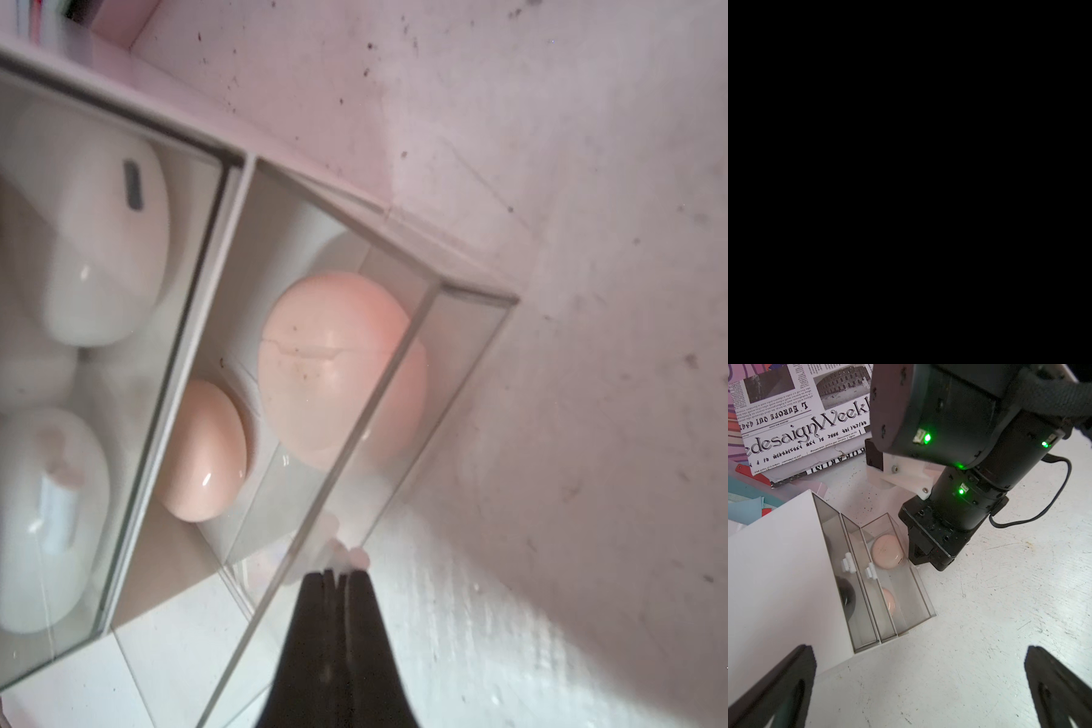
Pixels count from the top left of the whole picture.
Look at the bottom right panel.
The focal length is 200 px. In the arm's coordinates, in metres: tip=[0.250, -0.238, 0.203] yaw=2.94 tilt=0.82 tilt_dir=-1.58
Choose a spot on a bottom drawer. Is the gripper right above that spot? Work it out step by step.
Bottom drawer: at (917, 585)
Going straight down, the gripper lands at: (957, 631)
Error right in the image ≈ -0.056 m
Error up in the image ≈ 0.059 m
Image right, in the arm's axes = (cos(yaw), sin(yaw)) = (cos(2.94), sin(2.94)) = (-0.980, 0.200)
Image up, in the arm's axes = (-sin(yaw), cos(yaw)) = (-0.200, -0.980)
Move = error right × image right + error up × image up = -0.056 × (-0.980, 0.200) + 0.059 × (-0.200, -0.980) = (0.043, -0.069) m
Target = tip + move = (0.250, -0.238) + (0.043, -0.069) = (0.293, -0.307) m
Distance to move = √(0.043² + (-0.069)²) = 0.081 m
Lined up (within 0.02 m)? 0.081 ≥ 0.02, so no
